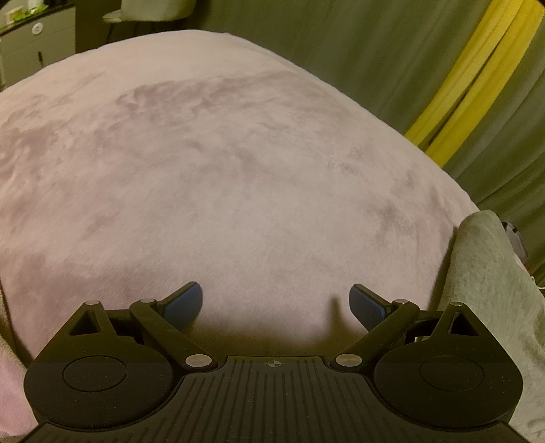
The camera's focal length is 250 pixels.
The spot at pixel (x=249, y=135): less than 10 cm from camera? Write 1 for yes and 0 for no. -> 0
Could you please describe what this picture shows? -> A broad, pale pink surface fills most of the view, with smooth black hardware along the bottom, a rounded grey-green object at the right, and a yellow strip in the upper right.
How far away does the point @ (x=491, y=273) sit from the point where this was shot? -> about 18.5 cm
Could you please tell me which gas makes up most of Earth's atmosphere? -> Nitrogen
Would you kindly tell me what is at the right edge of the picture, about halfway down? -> It is a rounded, soft-looking grey-green object that I can't identify for certain.
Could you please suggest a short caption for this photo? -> A wide stretch of soft pink seen over black equipment.
